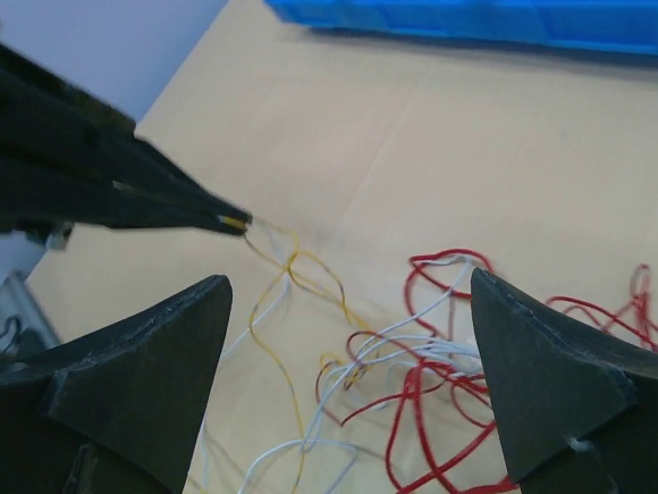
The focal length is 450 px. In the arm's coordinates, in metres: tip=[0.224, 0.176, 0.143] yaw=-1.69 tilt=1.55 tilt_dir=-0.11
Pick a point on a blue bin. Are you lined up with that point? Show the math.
Blue bin: pixel (633, 0)
Spot straight below the gripper: (481, 387)
Offset right in the picture: about 0.135 m
Offset up in the picture: about 0.155 m
Picture right, in the arm's axes = (cos(yaw), sin(yaw)) = (cos(-1.69), sin(-1.69)) = (-0.119, -0.993)
Picture up, in the arm's axes = (-sin(yaw), cos(yaw)) = (0.993, -0.119)
Move = offset right * picture right + offset up * picture up = 0.135 * (-0.119, -0.993) + 0.155 * (0.993, -0.119) = (0.138, -0.152) m
Goal = tip + move = (0.224, 0.176) + (0.138, -0.152) = (0.362, 0.024) m
Length of the move = sqrt(0.138^2 + (-0.152)^2) = 0.205 m
Lined up (within 0.02 m)? 0.205 >= 0.02, so no
